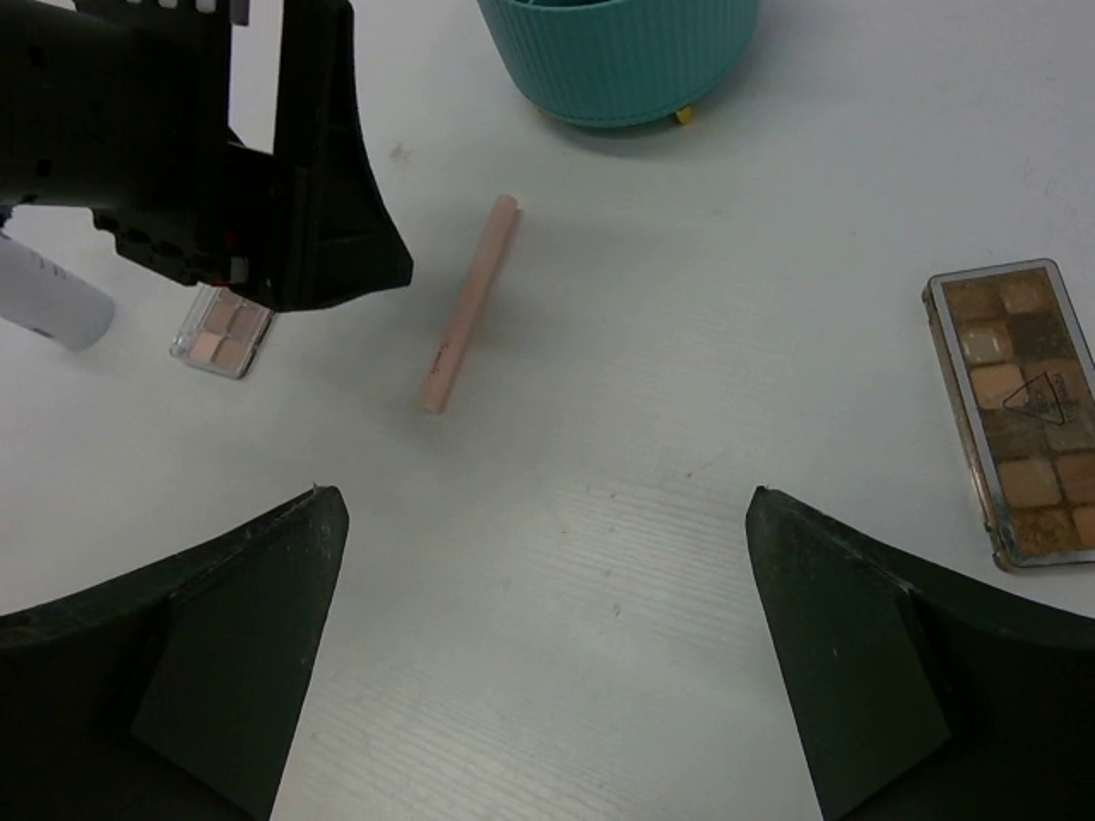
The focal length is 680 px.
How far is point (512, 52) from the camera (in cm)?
34.3
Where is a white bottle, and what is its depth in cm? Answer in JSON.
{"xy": [47, 300], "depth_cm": 40.0}
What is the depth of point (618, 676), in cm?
28.4
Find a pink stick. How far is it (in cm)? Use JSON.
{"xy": [500, 226], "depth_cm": 37.7}
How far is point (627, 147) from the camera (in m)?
0.379
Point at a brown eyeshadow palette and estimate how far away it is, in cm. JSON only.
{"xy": [1005, 329], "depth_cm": 28.5}
